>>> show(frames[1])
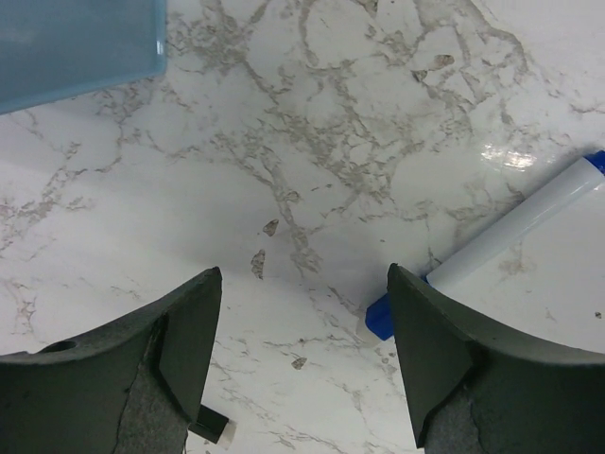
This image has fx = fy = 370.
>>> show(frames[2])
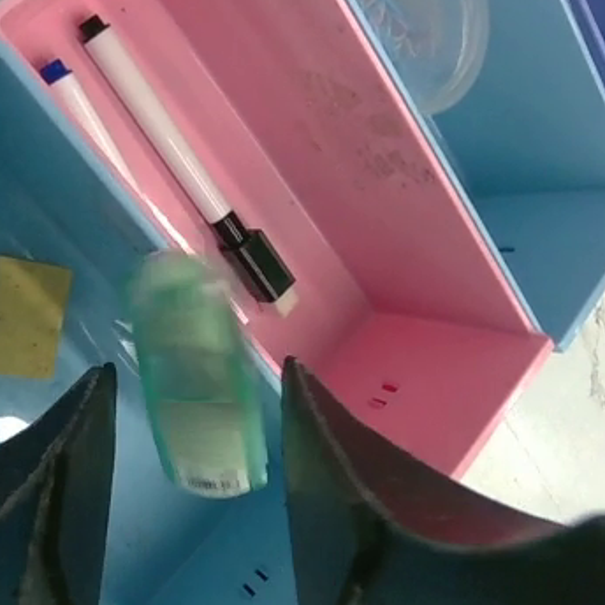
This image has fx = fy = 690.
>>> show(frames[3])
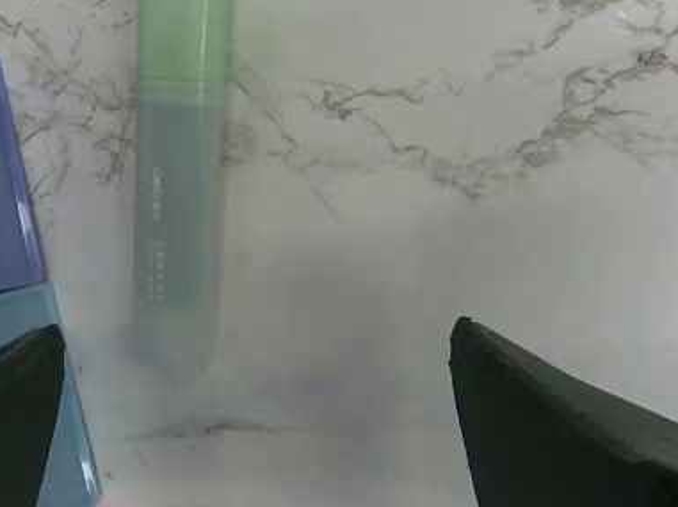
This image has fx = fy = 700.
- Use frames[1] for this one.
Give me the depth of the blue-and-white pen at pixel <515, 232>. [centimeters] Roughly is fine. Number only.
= 14
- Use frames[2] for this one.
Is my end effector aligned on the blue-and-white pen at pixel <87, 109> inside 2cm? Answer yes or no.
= no
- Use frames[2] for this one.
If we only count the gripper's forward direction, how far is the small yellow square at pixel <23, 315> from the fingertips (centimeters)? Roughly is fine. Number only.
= 3
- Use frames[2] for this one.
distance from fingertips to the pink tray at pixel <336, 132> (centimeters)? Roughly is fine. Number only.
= 9
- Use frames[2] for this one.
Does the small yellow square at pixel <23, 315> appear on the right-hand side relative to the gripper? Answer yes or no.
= no
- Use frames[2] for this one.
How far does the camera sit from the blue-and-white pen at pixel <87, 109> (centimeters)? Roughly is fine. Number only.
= 20
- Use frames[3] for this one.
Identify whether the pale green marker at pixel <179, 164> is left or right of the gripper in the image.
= left
